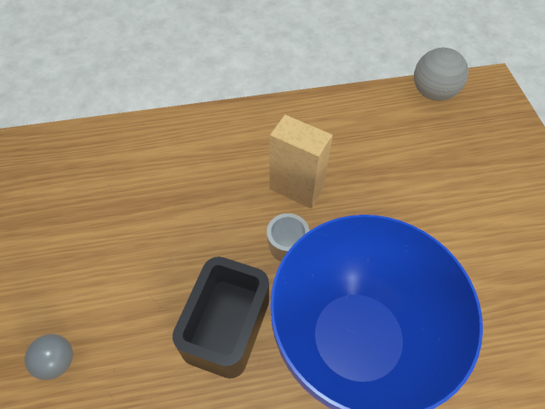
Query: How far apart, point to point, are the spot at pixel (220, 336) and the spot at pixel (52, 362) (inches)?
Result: Around 5.1 inches.
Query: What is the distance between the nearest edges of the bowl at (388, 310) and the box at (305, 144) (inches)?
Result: Around 2.2 inches.
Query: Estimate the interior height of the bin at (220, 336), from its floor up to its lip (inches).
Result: Around 1.3 inches.
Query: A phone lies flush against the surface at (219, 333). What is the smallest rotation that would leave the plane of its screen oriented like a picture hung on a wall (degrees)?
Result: Around 90 degrees.
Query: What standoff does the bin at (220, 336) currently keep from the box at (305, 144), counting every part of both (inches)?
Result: Around 3.8 inches.
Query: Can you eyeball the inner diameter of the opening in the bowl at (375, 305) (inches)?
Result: Around 5.6 inches.
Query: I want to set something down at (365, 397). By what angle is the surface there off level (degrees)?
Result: Around 48 degrees.
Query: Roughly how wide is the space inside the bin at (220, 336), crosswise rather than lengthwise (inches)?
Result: Around 1.6 inches.
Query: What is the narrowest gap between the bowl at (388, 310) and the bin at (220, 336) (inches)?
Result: Around 0.5 inches.
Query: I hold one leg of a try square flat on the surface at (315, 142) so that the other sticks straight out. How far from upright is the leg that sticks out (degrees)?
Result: Around 0 degrees.
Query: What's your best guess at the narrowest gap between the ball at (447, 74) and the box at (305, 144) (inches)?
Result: Around 6.3 inches.
